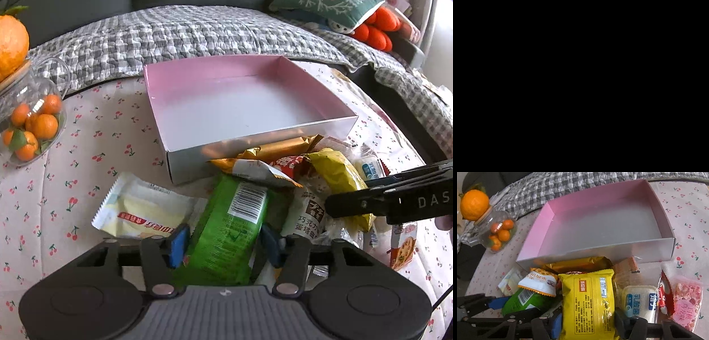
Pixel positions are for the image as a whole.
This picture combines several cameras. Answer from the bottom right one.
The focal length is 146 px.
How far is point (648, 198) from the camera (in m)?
0.258
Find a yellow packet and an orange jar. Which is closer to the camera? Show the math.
Yellow packet: pixel (591, 307), depth ≈ 13.7 cm
Orange jar: pixel (496, 233), depth ≈ 36.6 cm
Depths: 13.7 < 36.6
Closer: yellow packet
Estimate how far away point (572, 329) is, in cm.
12.8
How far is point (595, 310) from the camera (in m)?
0.135
